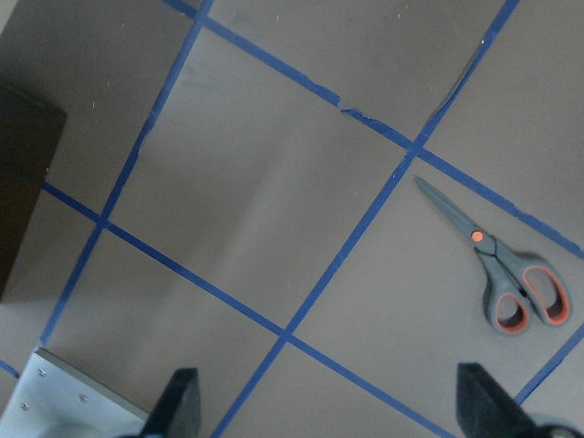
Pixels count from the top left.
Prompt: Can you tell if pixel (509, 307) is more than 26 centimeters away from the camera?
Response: yes

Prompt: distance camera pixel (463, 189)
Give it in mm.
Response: 404 millimeters, roughly.

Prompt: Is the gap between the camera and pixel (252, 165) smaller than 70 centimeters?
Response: yes

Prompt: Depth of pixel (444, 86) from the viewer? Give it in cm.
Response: 38 centimeters from the camera.

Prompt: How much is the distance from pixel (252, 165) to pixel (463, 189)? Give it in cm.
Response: About 21 centimeters.

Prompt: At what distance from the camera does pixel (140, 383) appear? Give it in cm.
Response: I'd say 51 centimeters.

